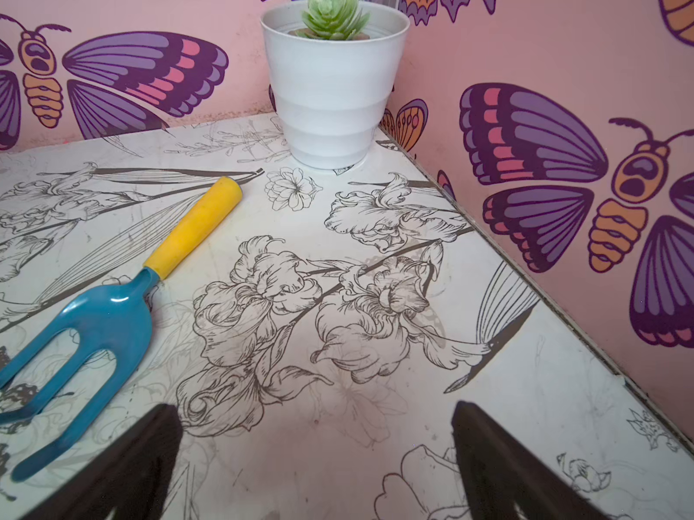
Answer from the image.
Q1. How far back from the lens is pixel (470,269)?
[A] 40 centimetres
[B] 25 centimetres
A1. B

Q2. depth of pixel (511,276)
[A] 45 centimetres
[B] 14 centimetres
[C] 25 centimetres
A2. C

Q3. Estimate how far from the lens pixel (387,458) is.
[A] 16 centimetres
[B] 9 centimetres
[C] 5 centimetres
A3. A

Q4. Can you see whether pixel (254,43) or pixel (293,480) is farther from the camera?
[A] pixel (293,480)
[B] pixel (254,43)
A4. B

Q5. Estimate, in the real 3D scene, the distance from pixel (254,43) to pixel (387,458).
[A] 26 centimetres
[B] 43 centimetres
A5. B

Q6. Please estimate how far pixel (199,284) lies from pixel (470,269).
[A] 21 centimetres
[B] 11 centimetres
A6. A

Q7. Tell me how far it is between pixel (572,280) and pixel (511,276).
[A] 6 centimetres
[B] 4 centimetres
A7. A

